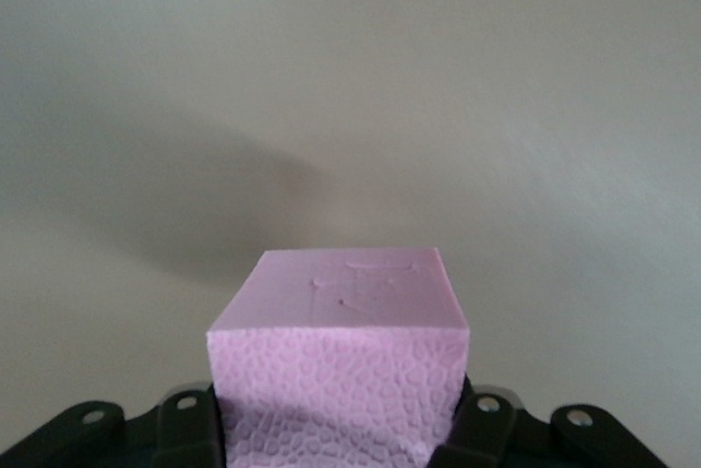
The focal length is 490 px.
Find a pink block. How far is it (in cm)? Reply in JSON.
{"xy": [337, 347], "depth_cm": 11.6}
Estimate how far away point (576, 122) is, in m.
0.254
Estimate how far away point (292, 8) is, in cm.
22.9
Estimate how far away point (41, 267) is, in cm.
24.5
